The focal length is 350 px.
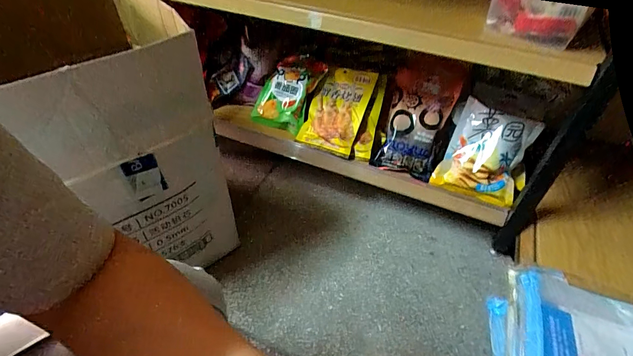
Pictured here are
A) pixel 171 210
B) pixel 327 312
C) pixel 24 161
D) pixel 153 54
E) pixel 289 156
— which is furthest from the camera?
pixel 289 156

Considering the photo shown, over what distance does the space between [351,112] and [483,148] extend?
0.994 ft

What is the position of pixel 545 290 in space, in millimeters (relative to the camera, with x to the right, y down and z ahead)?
(319, 156, 483)

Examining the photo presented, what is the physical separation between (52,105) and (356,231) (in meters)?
0.646

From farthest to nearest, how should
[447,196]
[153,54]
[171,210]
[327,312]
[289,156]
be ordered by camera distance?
[289,156] → [447,196] → [327,312] → [171,210] → [153,54]

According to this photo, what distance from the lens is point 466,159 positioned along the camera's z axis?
0.762 meters

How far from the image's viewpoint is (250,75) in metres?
0.930

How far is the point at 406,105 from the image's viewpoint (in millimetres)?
844

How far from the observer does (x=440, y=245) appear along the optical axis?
0.833m

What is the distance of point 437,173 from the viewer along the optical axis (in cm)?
78.7

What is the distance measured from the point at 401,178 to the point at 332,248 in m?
0.231

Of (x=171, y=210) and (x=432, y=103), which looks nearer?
(x=171, y=210)

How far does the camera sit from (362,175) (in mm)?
836

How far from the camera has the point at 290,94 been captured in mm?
909

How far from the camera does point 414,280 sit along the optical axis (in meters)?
0.760

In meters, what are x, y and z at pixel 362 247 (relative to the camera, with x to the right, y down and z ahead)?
(0.109, 0.164, 0.820)

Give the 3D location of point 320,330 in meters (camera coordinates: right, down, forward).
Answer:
(0.008, 0.299, 0.678)

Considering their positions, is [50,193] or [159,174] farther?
[159,174]

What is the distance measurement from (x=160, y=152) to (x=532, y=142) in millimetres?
730

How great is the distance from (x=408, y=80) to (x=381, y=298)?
50.8cm

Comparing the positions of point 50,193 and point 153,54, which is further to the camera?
point 153,54

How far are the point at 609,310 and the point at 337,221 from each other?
1.761 ft

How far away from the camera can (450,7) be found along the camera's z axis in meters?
0.790
